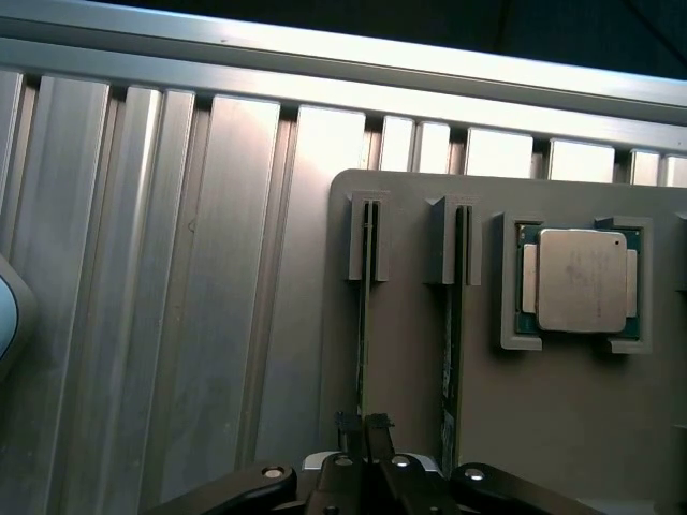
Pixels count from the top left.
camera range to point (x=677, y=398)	184mm
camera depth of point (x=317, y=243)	191mm
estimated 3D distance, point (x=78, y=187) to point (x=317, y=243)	112mm
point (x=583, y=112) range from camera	201mm
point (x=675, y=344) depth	186mm
